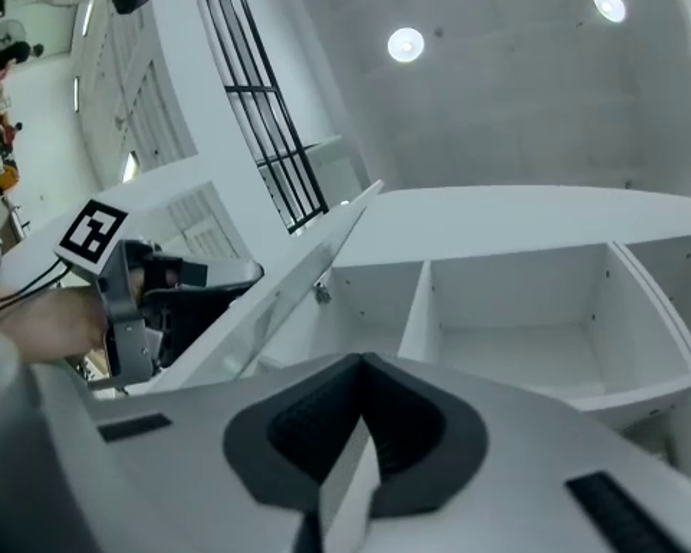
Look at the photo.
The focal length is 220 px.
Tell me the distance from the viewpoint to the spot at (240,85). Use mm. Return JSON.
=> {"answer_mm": 1569}
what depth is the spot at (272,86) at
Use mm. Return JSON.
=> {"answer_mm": 1878}
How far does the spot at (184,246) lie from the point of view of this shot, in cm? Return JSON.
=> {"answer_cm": 231}
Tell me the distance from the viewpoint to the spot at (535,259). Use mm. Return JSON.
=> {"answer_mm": 352}
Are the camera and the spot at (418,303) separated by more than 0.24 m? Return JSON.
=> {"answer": true}
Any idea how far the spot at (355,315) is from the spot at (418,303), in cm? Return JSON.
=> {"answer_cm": 35}
